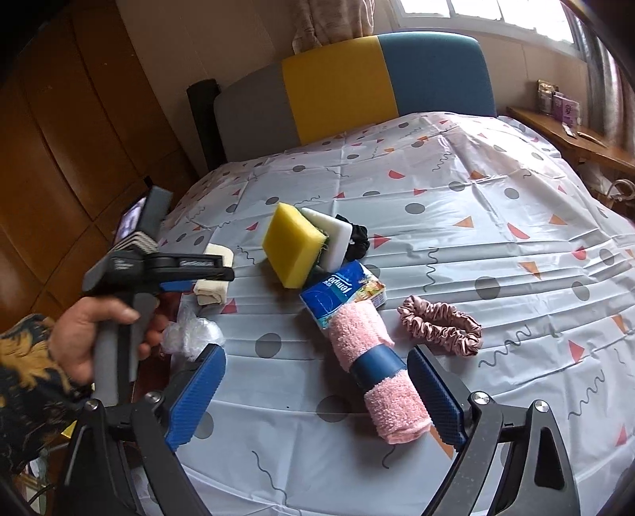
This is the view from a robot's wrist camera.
The point at x=168, y=232 has a depth from the camera of 572 millimetres.
Of the point at x=331, y=107 and the point at x=335, y=474, the camera is farther from the point at x=331, y=107.
From where the picture was taken, the point at x=217, y=181 is about 698 millimetres away.
From the point at x=217, y=181 to the point at x=260, y=180 it is 249 millimetres.
The nearer to the camera, of the point at x=184, y=123 and the point at x=260, y=180, is the point at x=260, y=180.
